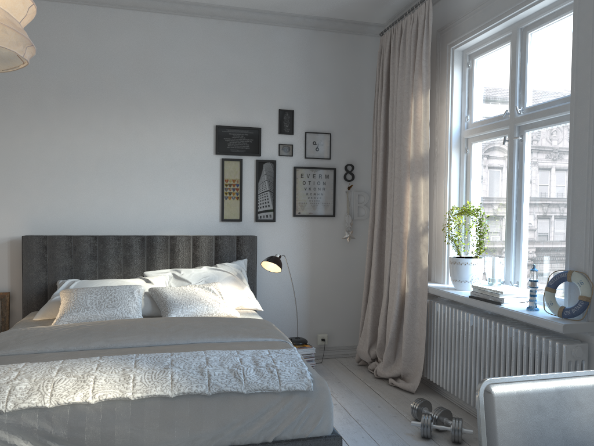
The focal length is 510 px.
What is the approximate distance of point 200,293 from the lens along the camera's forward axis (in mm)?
3423

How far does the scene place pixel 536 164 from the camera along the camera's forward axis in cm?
288

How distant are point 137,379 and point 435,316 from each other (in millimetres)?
2111

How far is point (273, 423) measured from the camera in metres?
2.04

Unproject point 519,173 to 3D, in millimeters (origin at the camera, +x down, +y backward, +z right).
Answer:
(-340, -2988, 1292)

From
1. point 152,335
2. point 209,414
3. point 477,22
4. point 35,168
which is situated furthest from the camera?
point 35,168

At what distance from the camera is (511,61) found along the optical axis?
3.01 metres

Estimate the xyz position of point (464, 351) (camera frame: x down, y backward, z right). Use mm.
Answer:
(716, -3092, 1009)

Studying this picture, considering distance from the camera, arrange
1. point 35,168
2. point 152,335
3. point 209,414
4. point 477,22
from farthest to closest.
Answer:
1. point 35,168
2. point 477,22
3. point 152,335
4. point 209,414

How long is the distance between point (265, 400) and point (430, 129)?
8.24 ft

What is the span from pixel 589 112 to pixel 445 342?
1622 mm

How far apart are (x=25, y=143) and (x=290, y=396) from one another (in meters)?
2.88

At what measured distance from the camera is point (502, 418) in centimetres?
135

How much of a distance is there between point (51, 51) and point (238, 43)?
1384 mm

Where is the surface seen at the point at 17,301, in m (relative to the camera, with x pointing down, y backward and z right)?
(0.51, -3.77, -2.05)

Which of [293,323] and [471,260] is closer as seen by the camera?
[471,260]

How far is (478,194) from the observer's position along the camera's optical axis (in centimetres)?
341

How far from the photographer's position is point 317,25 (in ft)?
13.9

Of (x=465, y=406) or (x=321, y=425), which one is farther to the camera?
(x=465, y=406)

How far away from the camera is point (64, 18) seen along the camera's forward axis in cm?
378

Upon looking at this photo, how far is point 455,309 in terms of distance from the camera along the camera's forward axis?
3206mm

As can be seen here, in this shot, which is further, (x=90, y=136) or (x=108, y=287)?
(x=90, y=136)

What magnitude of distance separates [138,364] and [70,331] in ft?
2.62
